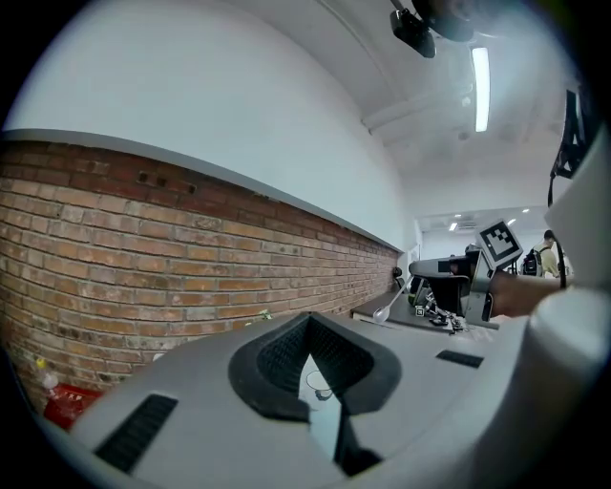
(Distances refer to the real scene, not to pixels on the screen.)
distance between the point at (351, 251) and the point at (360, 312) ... 52.6 cm
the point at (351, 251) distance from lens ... 117.9 cm
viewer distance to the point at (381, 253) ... 171.3 cm
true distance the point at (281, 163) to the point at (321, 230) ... 48.8 cm
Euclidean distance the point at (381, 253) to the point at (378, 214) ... 63.0 cm
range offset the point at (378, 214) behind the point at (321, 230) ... 39.8 cm
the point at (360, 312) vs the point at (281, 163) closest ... the point at (281, 163)
